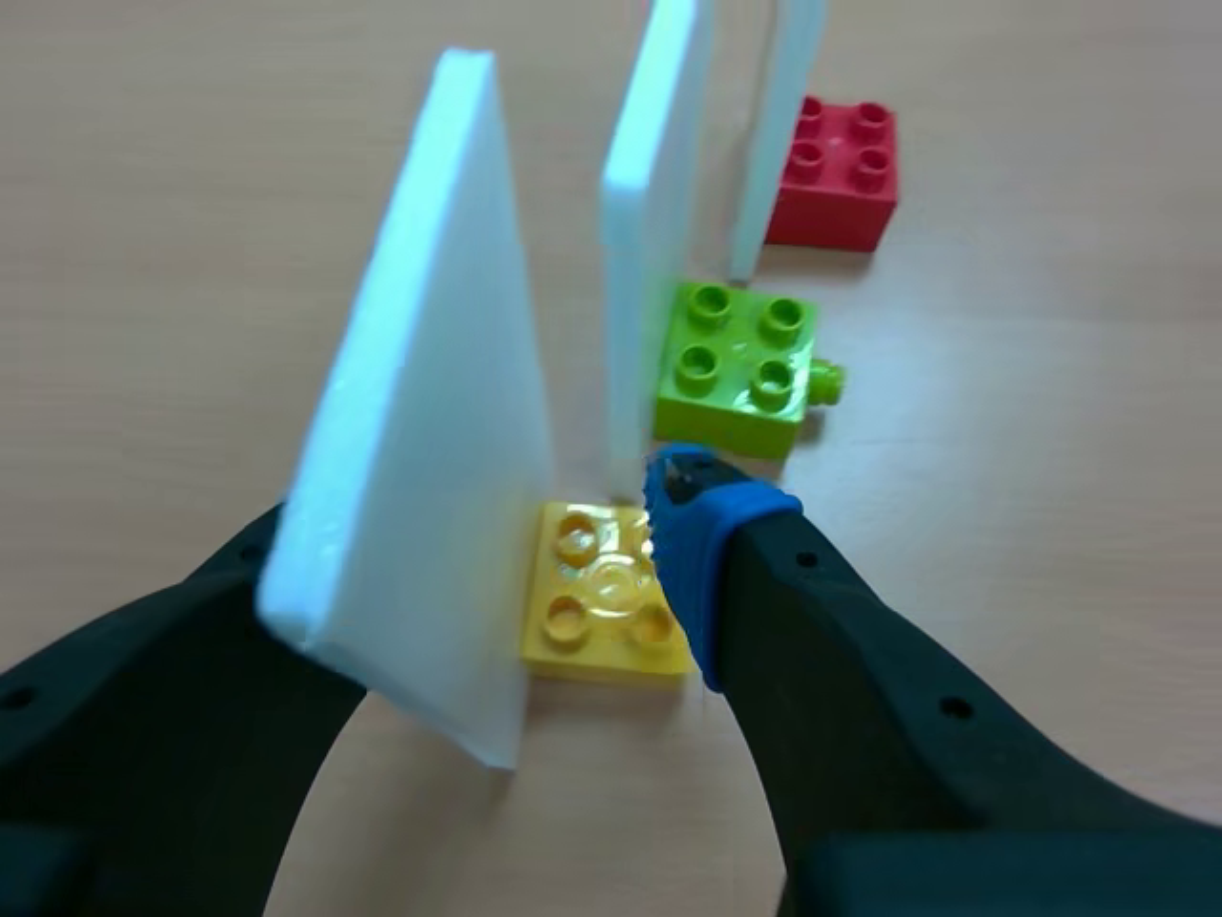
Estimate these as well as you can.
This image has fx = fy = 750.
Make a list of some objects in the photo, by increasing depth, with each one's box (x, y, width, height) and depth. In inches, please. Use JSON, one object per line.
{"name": "yellow toy brick", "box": [521, 502, 172, 180], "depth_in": 6.0}
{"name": "green toy brick", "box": [655, 283, 189, 175], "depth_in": 6.6}
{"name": "red toy brick", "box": [766, 96, 133, 156], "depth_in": 7.4}

